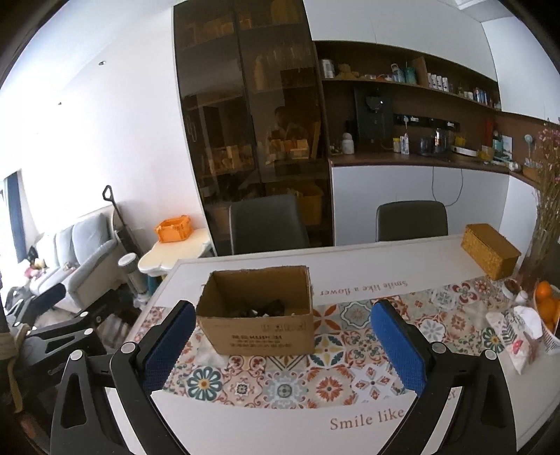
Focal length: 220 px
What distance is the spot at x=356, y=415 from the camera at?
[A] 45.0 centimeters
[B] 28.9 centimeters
[B]
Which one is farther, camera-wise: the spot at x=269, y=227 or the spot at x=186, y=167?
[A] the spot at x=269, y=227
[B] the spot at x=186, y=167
[B]
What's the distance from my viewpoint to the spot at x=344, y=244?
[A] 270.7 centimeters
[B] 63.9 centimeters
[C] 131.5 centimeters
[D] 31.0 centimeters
[C]
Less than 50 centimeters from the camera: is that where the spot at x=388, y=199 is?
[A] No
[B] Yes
[A]
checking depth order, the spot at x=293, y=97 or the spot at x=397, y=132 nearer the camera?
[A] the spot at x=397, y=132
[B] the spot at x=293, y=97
[B]
